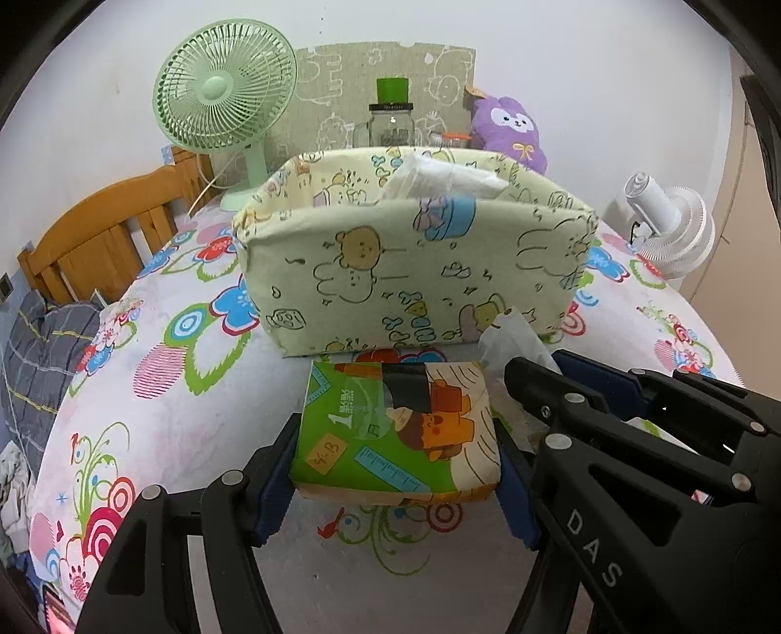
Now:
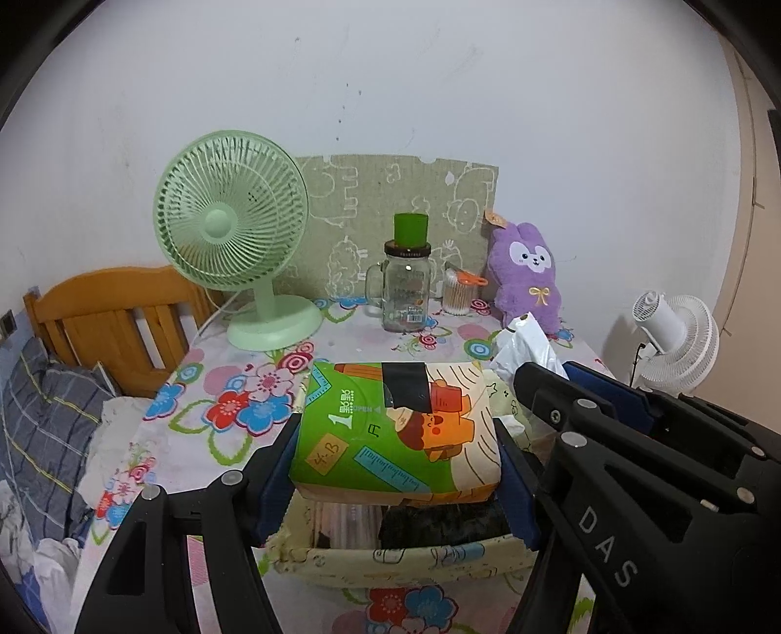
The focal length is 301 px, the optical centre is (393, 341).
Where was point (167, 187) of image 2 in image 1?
[166, 72]
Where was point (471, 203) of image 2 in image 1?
[451, 79]
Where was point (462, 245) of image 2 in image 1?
[445, 116]
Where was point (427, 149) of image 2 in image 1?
[405, 36]
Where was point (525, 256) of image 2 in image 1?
[506, 119]
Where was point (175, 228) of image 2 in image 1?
[173, 104]
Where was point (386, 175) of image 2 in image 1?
[368, 58]
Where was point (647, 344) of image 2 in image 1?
[641, 223]
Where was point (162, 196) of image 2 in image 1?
[162, 81]
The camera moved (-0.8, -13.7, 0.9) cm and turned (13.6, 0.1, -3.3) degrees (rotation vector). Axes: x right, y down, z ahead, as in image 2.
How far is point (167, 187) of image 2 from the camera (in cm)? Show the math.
Match in image 1: (166, 72)
Lens distortion: too large to triangulate
Depth ~ 25.4 cm
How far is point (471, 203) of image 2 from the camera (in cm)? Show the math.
Match in image 1: (451, 79)
Lens distortion: too large to triangulate
Depth ~ 52.1 cm
